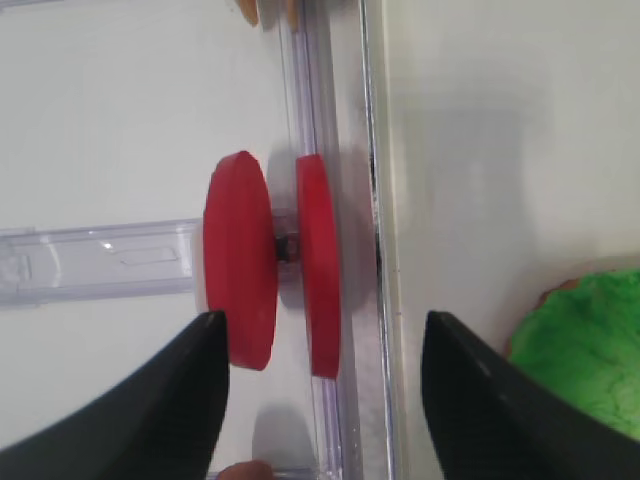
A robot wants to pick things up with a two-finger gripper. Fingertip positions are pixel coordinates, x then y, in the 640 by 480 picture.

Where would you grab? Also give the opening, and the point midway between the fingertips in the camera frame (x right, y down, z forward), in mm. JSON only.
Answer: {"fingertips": [[288, 262], [374, 255]], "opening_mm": 31, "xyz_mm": [4, 15, 174]}

